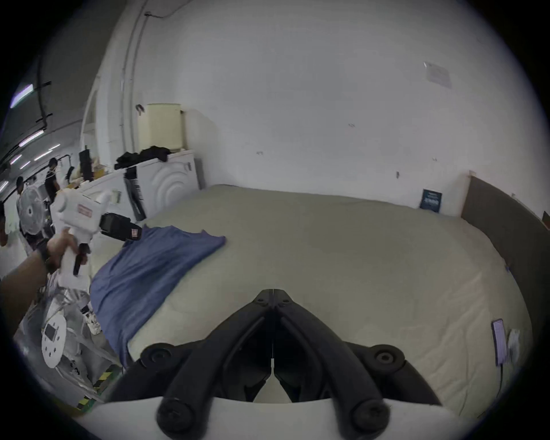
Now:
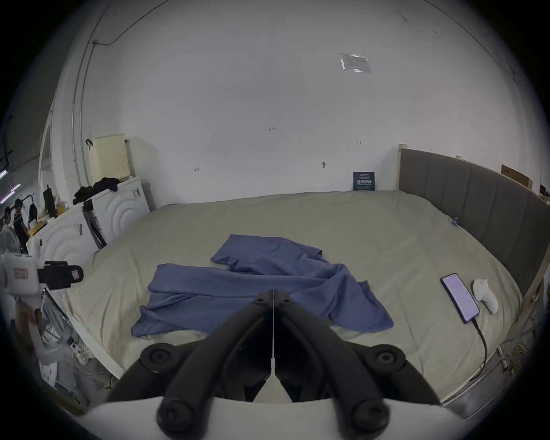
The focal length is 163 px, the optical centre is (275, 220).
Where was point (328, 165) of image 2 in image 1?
[400, 177]
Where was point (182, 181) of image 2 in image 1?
[241, 163]
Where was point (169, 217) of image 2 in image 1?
[224, 199]
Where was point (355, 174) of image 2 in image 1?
[424, 191]
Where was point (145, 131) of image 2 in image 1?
[204, 105]
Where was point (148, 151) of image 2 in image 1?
[206, 125]
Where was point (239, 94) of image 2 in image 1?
[317, 81]
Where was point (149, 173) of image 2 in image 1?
[203, 148]
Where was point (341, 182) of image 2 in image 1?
[410, 197]
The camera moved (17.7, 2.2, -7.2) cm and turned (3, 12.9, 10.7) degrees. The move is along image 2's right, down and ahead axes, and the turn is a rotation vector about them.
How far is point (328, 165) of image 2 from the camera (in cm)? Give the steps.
Same point in image 1: (400, 177)
Lens distortion: too large to triangulate
Estimated depth ≈ 106.5 cm
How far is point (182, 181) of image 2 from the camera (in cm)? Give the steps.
Same point in image 1: (241, 163)
Lens distortion: too large to triangulate
Estimated depth ≈ 122.8 cm
